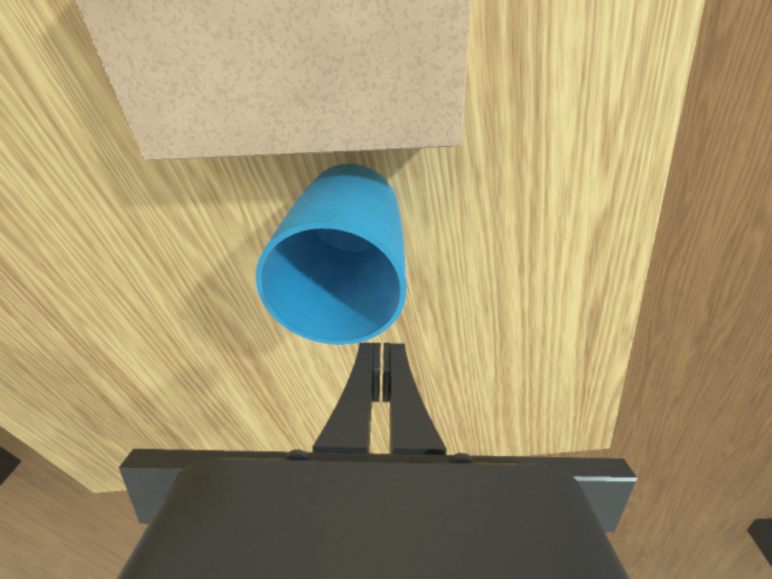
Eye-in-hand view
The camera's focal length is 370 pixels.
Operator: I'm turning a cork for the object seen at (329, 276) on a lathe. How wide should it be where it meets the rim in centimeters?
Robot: 6.6 centimeters
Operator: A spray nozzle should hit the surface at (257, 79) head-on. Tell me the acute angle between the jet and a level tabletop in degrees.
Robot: 90 degrees
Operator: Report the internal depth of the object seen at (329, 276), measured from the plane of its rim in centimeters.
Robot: 8.6 centimeters
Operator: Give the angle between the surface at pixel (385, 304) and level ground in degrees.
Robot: 89 degrees
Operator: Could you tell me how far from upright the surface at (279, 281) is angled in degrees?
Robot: 1 degree
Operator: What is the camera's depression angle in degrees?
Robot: 54 degrees
